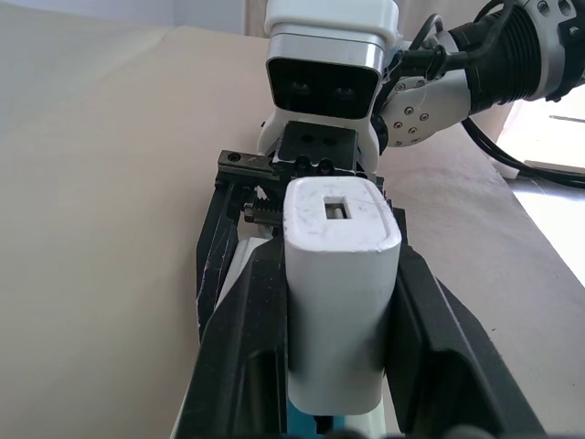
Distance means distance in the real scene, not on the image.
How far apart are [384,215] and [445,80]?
192 millimetres

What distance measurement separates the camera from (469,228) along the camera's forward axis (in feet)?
0.830

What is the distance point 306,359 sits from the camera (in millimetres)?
75

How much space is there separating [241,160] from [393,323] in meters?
0.129

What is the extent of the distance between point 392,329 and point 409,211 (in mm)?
203

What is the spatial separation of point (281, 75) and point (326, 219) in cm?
8.7

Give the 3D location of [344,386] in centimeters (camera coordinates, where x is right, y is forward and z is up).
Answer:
(1.1, 7.7, -3.5)

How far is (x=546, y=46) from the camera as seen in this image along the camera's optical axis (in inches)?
8.04

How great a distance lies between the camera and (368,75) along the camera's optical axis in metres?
0.127

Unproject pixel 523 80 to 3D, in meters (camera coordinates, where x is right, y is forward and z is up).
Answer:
(0.143, 0.220, 0.087)

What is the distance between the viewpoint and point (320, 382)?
3.02 inches

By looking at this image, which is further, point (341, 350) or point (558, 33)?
point (558, 33)

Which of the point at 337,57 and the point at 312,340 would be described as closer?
the point at 312,340

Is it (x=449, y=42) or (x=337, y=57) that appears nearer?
(x=337, y=57)

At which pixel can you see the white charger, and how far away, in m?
[343, 292], 0.067 m

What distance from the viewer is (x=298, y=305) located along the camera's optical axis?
70 mm

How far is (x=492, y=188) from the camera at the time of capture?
0.966 feet

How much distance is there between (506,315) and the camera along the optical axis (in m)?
0.194
